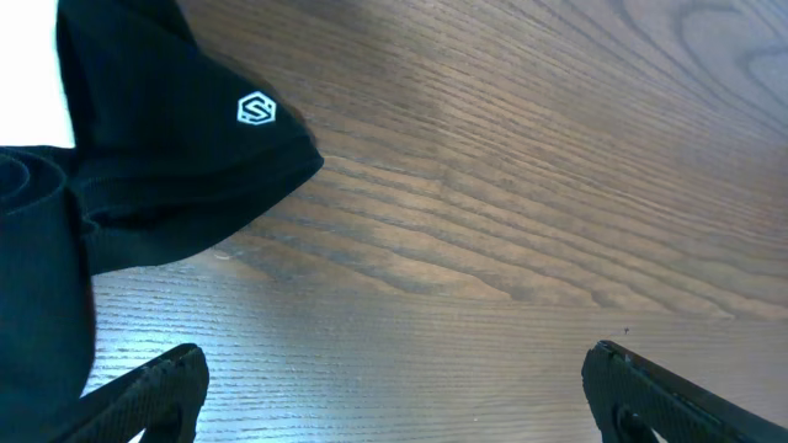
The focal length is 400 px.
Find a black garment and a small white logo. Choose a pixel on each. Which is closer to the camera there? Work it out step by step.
Black garment: pixel (124, 202), depth ≈ 16.3 cm
Small white logo: pixel (255, 105), depth ≈ 18.9 cm
Depths: 16.3 < 18.9
Closer to the camera: black garment
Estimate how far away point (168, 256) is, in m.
0.181
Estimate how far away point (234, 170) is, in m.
0.185
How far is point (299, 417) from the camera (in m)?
0.218
